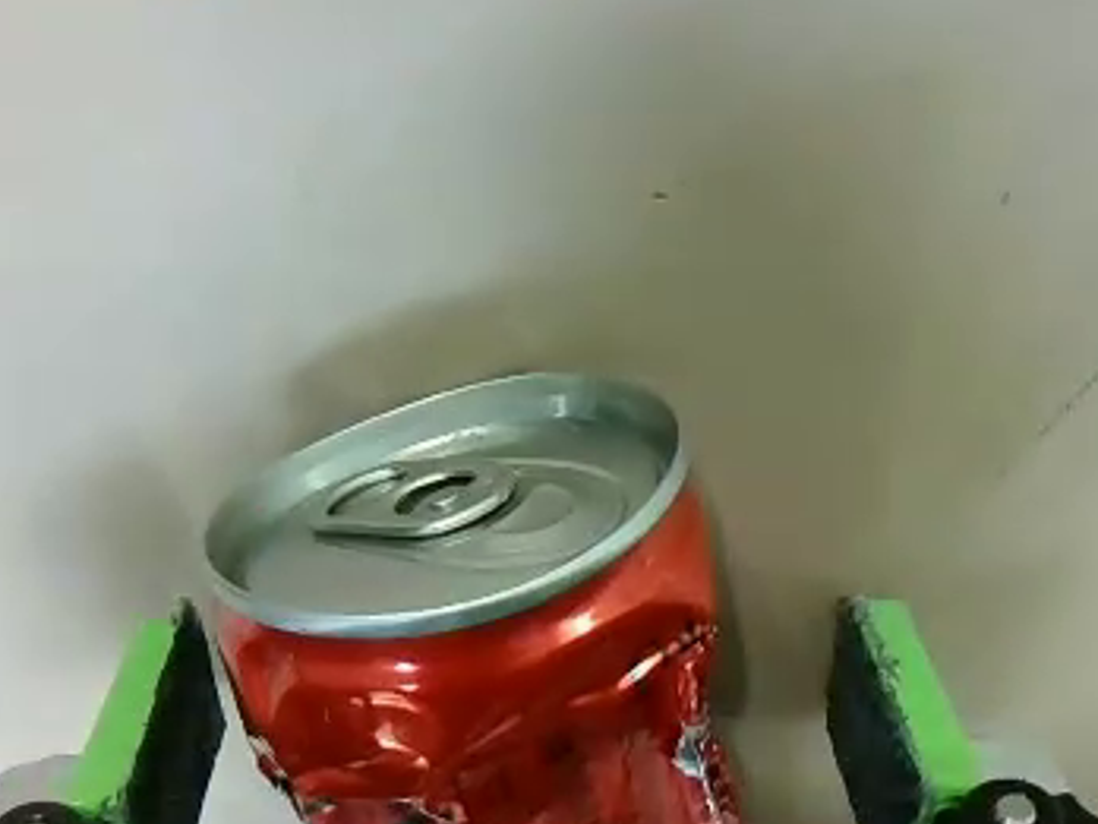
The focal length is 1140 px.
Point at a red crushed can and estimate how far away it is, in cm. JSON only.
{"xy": [471, 598], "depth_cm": 10.1}
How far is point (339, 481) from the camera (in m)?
0.12
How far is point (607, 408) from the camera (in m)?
0.12
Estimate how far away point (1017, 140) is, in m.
0.12
